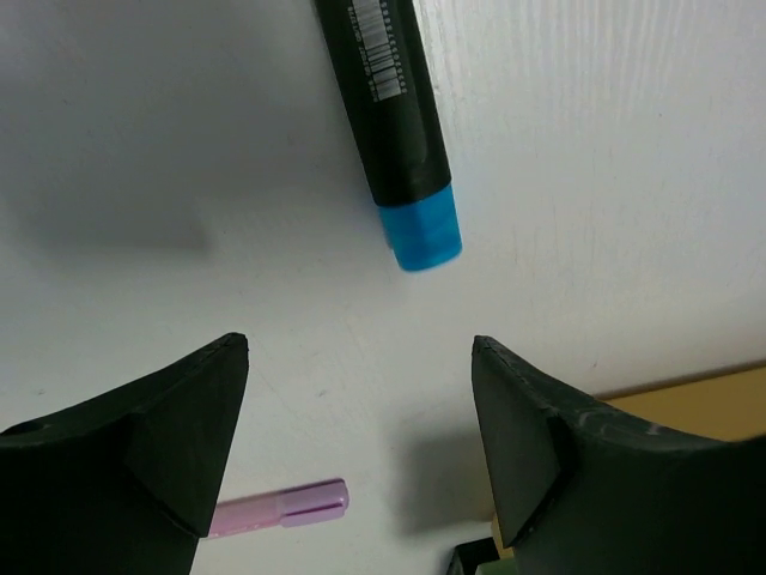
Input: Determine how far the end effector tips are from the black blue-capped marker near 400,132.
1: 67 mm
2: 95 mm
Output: 1: 67 mm
